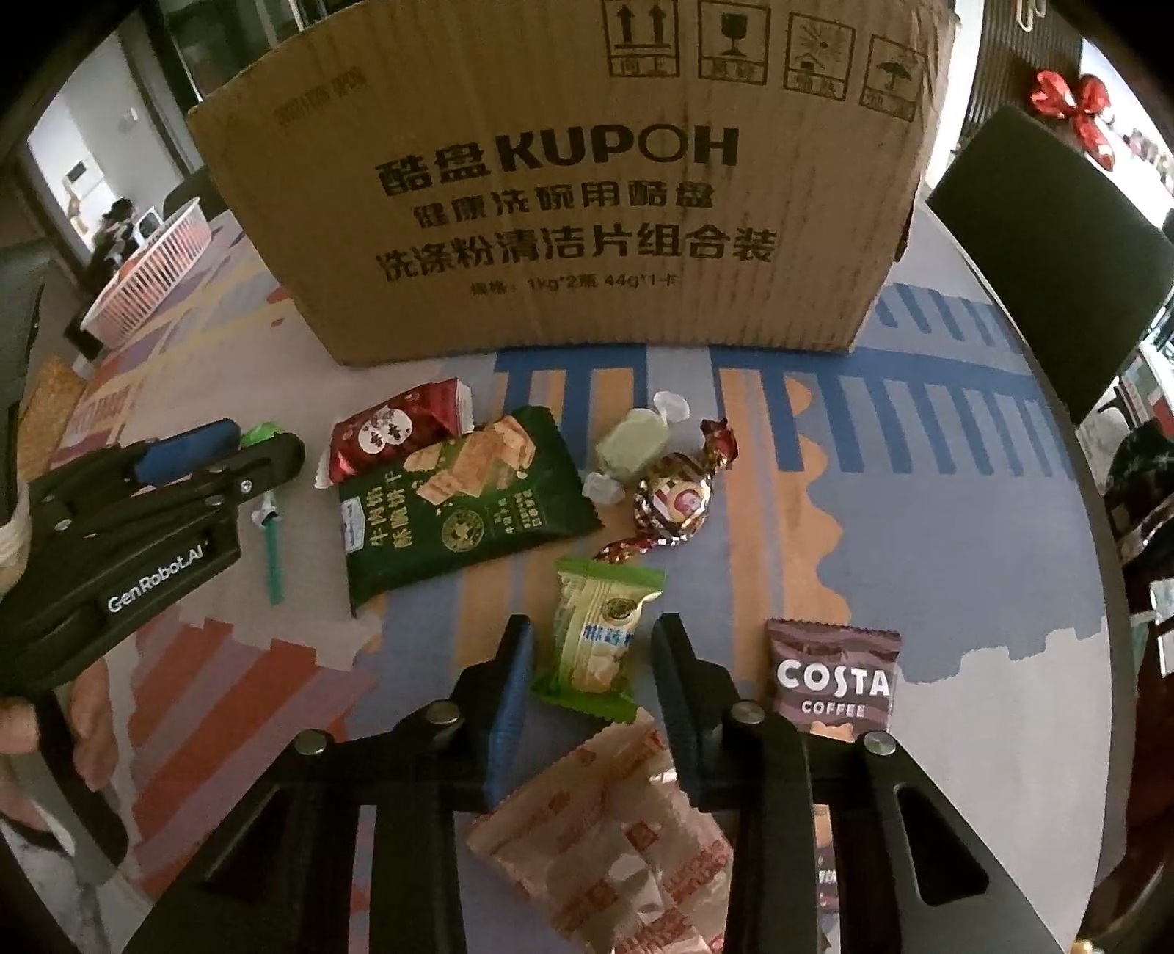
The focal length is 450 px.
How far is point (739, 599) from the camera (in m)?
0.128
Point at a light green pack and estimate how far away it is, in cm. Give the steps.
Pixel: (599, 639)
Edge pixels: (585, 712), (611, 564)
Size in the image = √((611 - 585)² + (712 - 564)²) = 150 px
Physical size ≈ 4.1 cm
Distance = focal length × physical size / size in the image = 450 × 4.1 / 150 = 12.3 cm
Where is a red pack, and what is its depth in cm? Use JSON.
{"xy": [393, 434], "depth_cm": 14.7}
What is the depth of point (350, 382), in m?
0.185
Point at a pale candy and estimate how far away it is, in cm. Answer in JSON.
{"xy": [632, 448], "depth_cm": 14.2}
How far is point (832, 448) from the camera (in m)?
0.145
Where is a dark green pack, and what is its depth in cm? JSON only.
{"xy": [459, 507], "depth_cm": 13.9}
